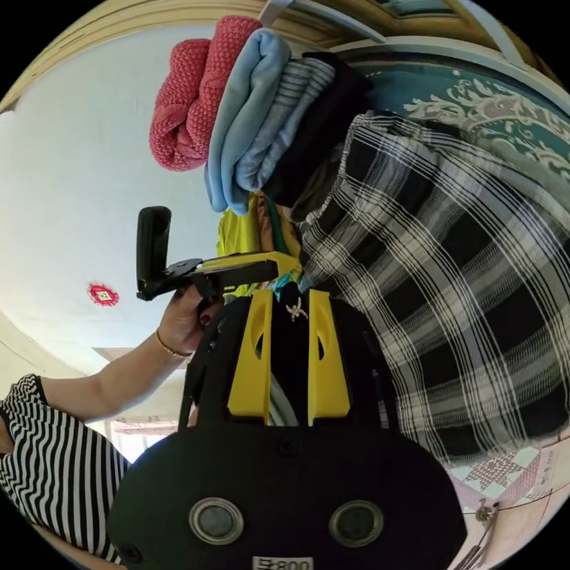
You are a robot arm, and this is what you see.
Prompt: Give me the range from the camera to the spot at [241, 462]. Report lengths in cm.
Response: 4

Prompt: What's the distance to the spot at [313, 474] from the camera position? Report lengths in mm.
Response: 35

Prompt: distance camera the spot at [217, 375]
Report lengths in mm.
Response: 67

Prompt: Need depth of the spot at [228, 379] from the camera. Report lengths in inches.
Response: 3

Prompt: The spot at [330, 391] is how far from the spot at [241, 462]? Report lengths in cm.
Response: 4

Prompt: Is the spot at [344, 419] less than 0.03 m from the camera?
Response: nope

